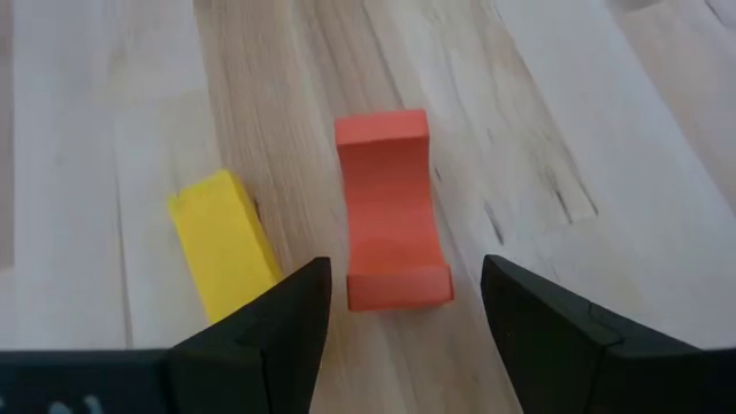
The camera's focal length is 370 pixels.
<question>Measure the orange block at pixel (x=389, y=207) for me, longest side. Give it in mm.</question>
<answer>End to end, the orange block at pixel (x=389, y=207) spans about 63 millimetres.</answer>
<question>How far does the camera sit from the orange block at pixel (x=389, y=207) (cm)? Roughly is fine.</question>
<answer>Looking through the camera, the orange block at pixel (x=389, y=207) is about 13 centimetres away.</answer>
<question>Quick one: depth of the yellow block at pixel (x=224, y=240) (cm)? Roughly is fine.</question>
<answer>The z-distance from the camera to the yellow block at pixel (x=224, y=240) is 12 centimetres.</answer>
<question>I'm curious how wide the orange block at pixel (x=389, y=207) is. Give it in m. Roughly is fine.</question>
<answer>A grasp on the orange block at pixel (x=389, y=207) requires a jaw opening of about 0.03 metres.</answer>
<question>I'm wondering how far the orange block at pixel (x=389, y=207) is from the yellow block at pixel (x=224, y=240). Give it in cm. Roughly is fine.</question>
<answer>A straight line from the yellow block at pixel (x=224, y=240) to the orange block at pixel (x=389, y=207) would be 6 centimetres long.</answer>
